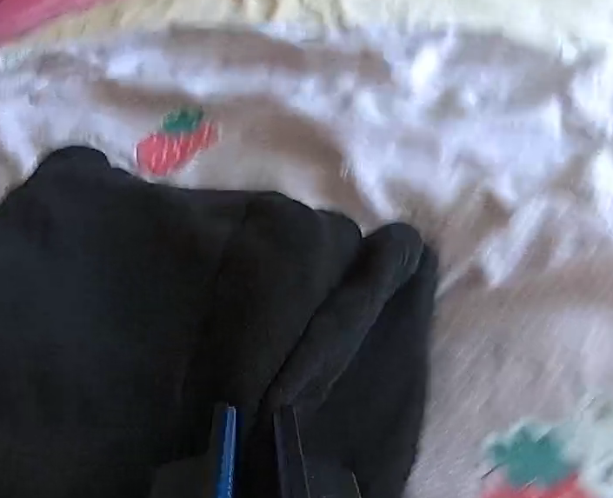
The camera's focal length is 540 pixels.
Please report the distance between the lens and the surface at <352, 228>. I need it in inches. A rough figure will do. 8in
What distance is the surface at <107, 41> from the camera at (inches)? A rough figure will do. 20in
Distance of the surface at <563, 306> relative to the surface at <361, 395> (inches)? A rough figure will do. 4in
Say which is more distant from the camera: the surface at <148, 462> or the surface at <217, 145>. the surface at <217, 145>
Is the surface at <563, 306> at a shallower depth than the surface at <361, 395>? nope
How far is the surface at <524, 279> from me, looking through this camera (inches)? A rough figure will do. 9in
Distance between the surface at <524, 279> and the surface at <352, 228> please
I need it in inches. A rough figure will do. 3in
